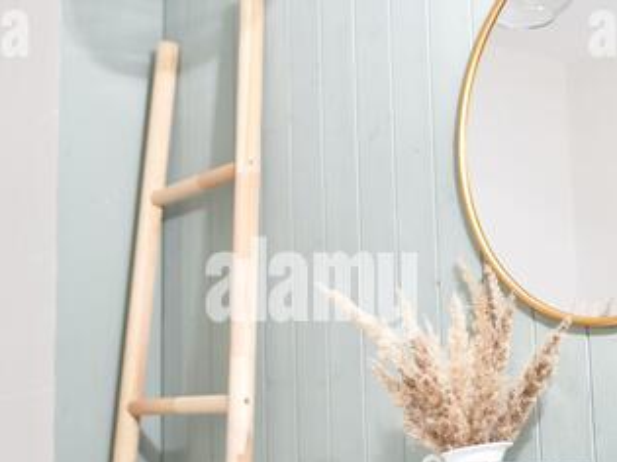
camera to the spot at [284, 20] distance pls Estimated at 253.7 cm.
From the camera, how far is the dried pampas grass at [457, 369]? 188.0 cm or so.
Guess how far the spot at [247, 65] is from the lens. 248.6 cm or so.
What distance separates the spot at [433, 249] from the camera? About 217.4 cm from the camera.
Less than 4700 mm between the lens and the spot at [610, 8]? yes
